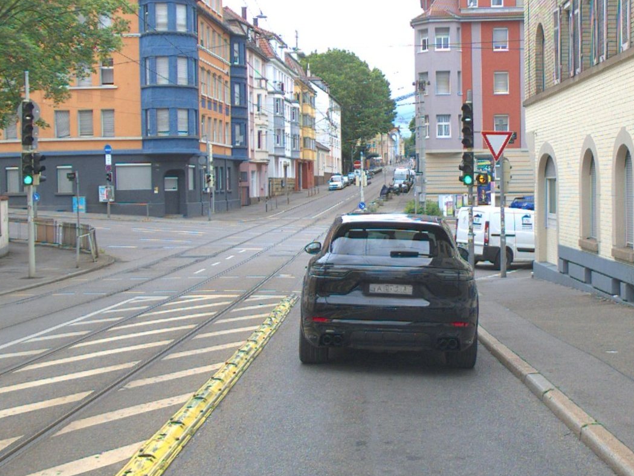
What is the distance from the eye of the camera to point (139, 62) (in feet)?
220

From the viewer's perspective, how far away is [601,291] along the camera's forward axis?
60.7 ft

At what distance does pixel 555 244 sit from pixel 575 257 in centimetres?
336

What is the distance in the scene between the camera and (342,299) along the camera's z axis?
999 centimetres

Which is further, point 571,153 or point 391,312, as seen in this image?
point 571,153

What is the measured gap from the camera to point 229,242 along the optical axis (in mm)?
43672

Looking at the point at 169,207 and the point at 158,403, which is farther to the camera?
the point at 169,207

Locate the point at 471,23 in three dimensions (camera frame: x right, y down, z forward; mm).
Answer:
(12293, -16338, 76932)

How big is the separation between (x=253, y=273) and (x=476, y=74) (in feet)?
177

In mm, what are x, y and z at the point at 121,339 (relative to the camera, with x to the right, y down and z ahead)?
(-2608, 1294, 13319)

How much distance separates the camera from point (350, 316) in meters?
9.97

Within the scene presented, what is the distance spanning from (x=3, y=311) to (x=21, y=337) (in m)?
4.56

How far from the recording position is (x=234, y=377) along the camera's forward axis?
9772 mm

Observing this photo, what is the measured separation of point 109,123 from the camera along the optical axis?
67829 mm

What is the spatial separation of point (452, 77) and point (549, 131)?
180 feet

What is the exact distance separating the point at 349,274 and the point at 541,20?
1613cm

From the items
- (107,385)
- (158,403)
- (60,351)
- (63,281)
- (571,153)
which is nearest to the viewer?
(158,403)

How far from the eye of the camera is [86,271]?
28543 mm

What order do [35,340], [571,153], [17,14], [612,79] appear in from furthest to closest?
1. [17,14]
2. [571,153]
3. [612,79]
4. [35,340]

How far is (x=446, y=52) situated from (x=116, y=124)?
88.0 feet

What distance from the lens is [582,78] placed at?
19414 mm

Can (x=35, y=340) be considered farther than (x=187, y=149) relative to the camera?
No

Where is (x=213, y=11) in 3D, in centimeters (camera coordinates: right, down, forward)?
(-803, -1675, 7635)
